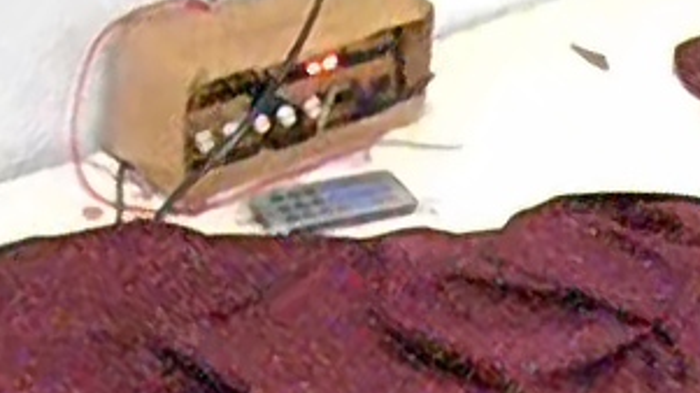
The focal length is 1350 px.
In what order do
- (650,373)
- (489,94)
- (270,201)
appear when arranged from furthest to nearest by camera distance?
1. (489,94)
2. (270,201)
3. (650,373)

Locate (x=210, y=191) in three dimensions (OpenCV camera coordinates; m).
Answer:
(-0.074, -0.003, 0.732)

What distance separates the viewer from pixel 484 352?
52.4 cm

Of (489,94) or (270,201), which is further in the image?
(489,94)

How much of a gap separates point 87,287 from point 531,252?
19.5cm

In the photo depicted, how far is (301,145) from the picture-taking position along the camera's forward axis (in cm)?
76.5

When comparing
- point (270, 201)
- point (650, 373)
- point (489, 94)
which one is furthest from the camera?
point (489, 94)

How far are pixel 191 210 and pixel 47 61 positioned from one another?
0.469 ft

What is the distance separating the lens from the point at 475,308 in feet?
1.79

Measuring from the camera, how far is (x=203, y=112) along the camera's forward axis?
2.339 feet

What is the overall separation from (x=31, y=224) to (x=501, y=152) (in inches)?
10.38

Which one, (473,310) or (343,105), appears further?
(343,105)

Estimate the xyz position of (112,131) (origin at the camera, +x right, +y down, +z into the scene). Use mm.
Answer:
(-128, -36, 747)

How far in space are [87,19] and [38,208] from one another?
0.448 ft

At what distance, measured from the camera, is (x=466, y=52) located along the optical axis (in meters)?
0.86

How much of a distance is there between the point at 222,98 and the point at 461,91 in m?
0.17

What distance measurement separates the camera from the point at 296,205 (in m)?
0.72

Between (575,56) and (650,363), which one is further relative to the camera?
(575,56)

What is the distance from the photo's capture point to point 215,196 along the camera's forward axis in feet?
2.41

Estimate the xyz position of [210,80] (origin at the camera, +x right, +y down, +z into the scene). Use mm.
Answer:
(-72, -60, 706)

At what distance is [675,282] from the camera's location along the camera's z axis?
0.55 metres

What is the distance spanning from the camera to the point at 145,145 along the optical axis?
75.2 cm

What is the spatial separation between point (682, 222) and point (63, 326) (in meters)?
0.27
